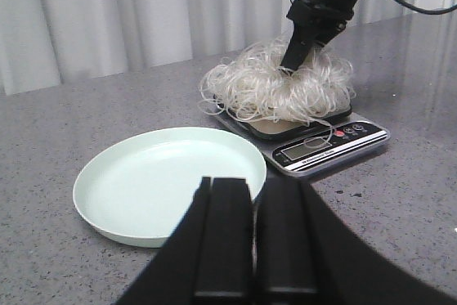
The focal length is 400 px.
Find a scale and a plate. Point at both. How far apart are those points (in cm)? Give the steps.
Scale: at (306, 154), depth ≈ 41.8 cm
Plate: at (134, 190), depth ≈ 39.7 cm
Offset across the image ≈ 17.6 cm
Depth offset = 41.8 - 39.7 = 2.1 cm
Distance = sqrt(offset across the image^2 + depth offset^2) = sqrt(17.6^2 + 2.1^2) = 17.7 cm
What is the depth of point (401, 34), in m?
0.912
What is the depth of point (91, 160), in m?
0.414
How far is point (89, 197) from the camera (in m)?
0.380
